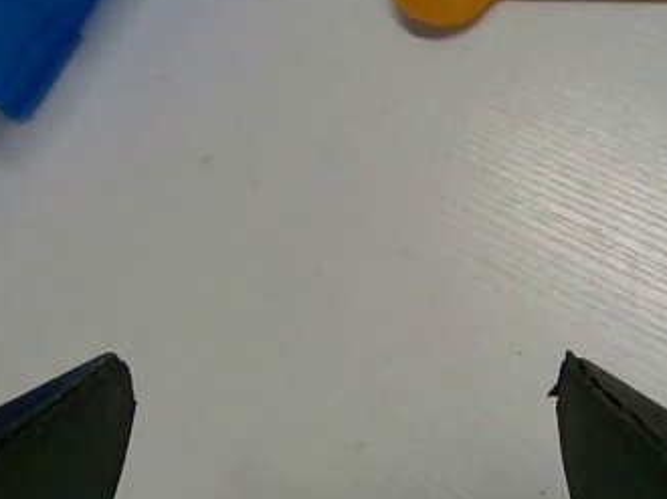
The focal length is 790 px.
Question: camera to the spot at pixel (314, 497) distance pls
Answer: I'd say 311 mm.

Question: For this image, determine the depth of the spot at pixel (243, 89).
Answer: The spot at pixel (243, 89) sits about 362 mm away.

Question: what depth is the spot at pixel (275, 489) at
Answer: 318 mm or so.

